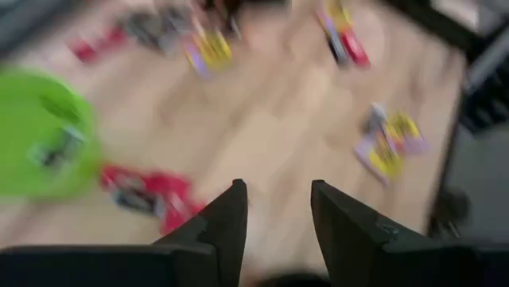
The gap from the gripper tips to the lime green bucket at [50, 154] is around 15.3 in.
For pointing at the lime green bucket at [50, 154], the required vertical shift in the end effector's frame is down.
